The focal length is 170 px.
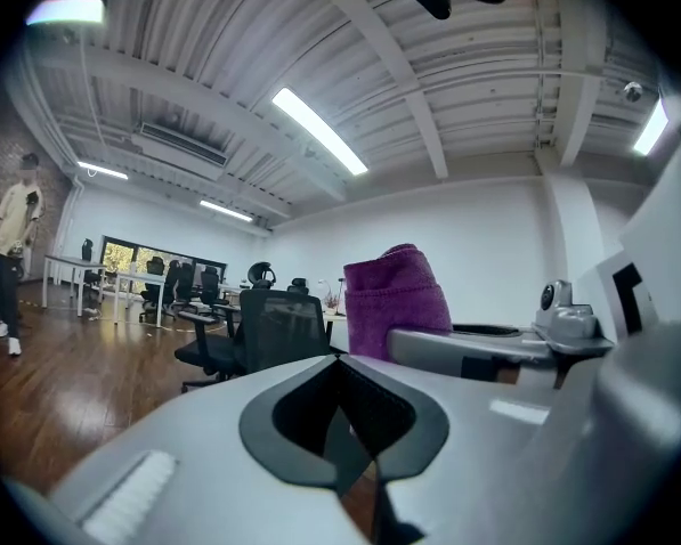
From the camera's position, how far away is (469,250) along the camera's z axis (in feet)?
6.042

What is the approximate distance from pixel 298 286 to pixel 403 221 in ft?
7.524

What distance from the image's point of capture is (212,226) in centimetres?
398.6

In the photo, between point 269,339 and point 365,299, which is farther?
point 269,339

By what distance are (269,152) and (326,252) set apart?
75.84 inches

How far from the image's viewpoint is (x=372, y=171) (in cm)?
254.0

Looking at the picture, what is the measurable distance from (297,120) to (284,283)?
3289 millimetres

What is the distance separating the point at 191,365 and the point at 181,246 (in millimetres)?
3663

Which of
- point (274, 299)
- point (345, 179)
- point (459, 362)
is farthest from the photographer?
point (345, 179)

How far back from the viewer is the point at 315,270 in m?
3.353

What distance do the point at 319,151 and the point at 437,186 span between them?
1.745 meters

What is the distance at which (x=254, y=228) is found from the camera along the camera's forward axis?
14.640 feet

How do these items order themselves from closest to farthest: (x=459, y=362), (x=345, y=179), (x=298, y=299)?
(x=459, y=362)
(x=298, y=299)
(x=345, y=179)

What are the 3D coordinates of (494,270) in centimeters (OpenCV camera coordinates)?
(179.6, -2.0, 164.2)

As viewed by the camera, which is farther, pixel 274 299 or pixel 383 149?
pixel 383 149

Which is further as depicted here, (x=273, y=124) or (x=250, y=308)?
(x=273, y=124)

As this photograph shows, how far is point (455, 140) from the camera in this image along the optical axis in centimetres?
160.3

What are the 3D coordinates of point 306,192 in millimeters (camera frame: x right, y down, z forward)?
(-712, -1699, 3394)

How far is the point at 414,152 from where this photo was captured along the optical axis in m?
1.967

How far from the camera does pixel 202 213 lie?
3.421 m

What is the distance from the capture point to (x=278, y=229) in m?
4.480

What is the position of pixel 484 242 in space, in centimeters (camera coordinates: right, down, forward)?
(173.8, -36.4, 173.9)

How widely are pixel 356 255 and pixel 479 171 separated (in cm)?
215.5
